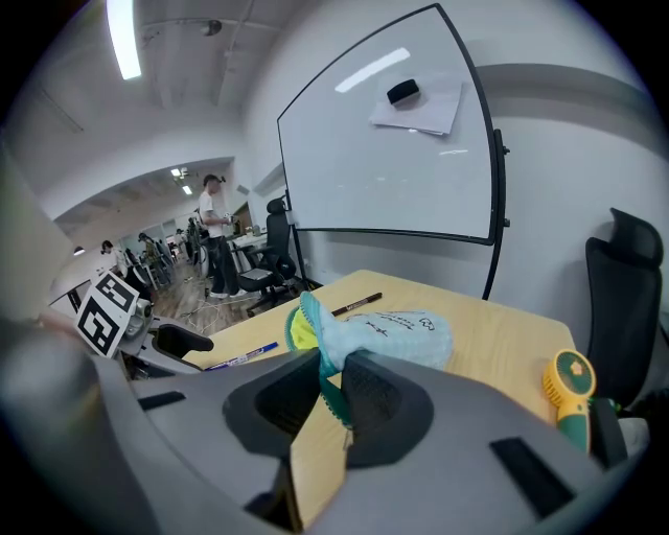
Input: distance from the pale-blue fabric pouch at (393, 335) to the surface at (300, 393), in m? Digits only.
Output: 0.070
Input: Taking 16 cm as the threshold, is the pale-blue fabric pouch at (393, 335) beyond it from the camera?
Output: No.
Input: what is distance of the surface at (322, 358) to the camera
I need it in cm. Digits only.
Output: 9.7
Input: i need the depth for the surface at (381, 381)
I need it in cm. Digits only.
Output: 6.5
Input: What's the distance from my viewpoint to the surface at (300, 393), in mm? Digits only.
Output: 78
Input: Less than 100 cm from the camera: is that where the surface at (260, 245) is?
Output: No.
